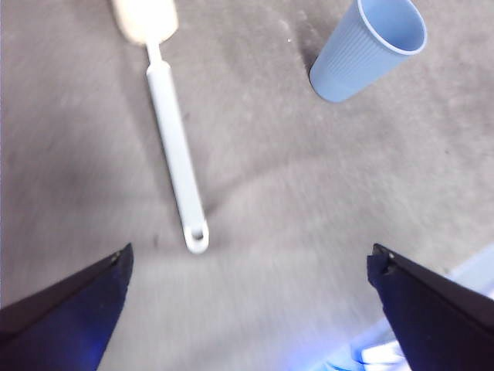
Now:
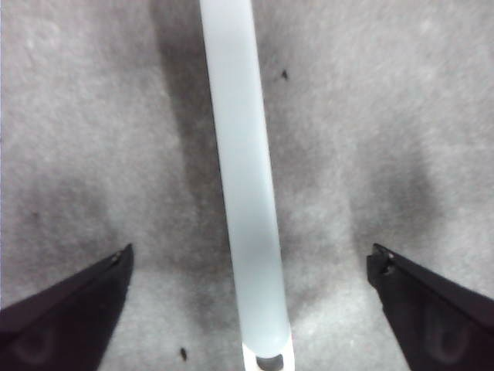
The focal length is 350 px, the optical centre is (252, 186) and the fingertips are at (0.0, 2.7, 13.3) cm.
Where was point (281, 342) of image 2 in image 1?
[201, 221]
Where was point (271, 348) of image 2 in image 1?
[198, 223]
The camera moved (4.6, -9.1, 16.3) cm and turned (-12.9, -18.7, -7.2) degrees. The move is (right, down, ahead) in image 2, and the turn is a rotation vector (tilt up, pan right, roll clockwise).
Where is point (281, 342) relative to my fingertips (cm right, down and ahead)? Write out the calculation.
Match in image 1: (201, 221)
Lens distortion: small
With the camera's turn undone = (201, 221) rotated by (12.9, 18.7, 7.2) degrees = (318, 142)
Shift in y = 142 - 342 = -200 px
Pixels from centre = 142 - 186 = -44 px
Depth = (focal length * move down - pixels from centre * move ahead) / shift = (350 * (-9.1) - (-44) * 16.3) / (-200) = (-3185 - (-717.2)) / (-200) = -2467.8 / (-200) = 12.3 cm
Right of the camera = (x - centre x) * depth / focal length = (281 - 252) * 12.3 / 350 = 1.0 cm
Down from the camera = (y - centre y) * depth / focal length = (342 - 186) * 12.3 / 350 = 5.5 cm
From the fingertips = (right, down, depth) - fingertips = (1.0, 5.5, 12.3) - (0.0, 2.7, 13.3) = (1.0, 2.8, -1.0) cm
Between the fingers? no
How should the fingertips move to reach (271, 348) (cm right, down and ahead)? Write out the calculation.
Match in image 1: (198, 223)
Lens distortion: small
With the camera's turn undone = (198, 223) rotated by (12.9, 18.7, 7.2) degrees = (314, 144)
Shift in y = 144 - 348 = -204 px
Pixels from centre = 144 - 186 = -42 px
Depth = (focal length * move down - pixels from centre * move ahead) / shift = (350 * (-9.1) - (-42) * 16.3) / (-204) = (-3185 - (-684.6)) / (-204) = -2500.4 / (-204) = 12.3 cm
Right of the camera = (x - centre x) * depth / focal length = (271 - 252) * 12.3 / 350 = 0.7 cm
Down from the camera = (y - centre y) * depth / focal length = (348 - 186) * 12.3 / 350 = 5.7 cm
From the fingertips = (right, down, depth) - fingertips = (0.7, 5.7, 12.3) - (0.0, 2.7, 13.3) = (0.7, 3.0, -1.0) cm
Between the fingers? no
